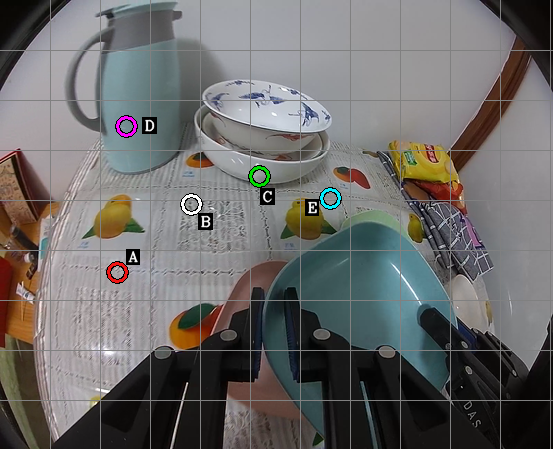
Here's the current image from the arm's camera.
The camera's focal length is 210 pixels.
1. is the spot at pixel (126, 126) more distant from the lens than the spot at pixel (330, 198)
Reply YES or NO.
NO.
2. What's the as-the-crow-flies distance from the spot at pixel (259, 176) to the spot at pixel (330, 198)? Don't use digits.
Twelve centimetres.
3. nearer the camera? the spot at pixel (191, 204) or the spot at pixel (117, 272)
The spot at pixel (117, 272).
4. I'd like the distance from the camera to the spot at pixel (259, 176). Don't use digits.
Twenty-five centimetres.
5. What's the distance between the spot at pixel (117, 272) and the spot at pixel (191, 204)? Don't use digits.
Twelve centimetres.
